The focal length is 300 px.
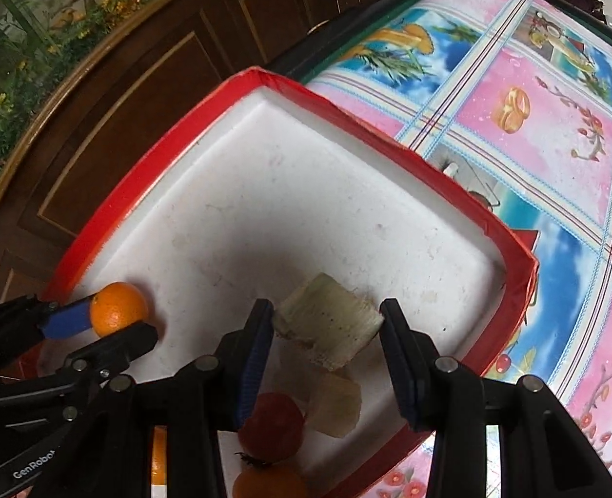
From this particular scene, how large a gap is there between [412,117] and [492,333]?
133 millimetres

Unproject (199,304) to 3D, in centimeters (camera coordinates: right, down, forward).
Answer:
(-5.7, 3.0, 15.3)

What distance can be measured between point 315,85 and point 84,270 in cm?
20.9

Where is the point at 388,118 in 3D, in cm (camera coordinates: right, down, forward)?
(5.1, -8.1, 16.9)

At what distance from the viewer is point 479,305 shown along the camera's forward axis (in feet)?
0.411

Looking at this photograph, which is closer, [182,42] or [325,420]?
[325,420]

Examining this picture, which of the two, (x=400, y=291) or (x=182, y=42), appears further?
(x=182, y=42)

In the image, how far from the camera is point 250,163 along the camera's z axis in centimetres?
17.3

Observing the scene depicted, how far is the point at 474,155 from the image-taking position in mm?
151

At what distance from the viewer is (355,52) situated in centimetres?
19.5

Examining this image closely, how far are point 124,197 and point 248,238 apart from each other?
0.284 feet

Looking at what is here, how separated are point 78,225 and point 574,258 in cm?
99.0

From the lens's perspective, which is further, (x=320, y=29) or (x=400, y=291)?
(x=320, y=29)

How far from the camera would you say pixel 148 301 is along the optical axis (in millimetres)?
160

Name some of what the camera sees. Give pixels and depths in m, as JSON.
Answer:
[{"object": "tray", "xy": [84, 243], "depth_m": 0.155}, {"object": "tabletop", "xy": [548, 131], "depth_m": 0.144}, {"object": "cabinet", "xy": [157, 56], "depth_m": 0.608}]

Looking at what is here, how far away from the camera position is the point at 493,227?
113 millimetres

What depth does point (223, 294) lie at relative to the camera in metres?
0.152

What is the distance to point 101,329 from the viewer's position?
0.127m
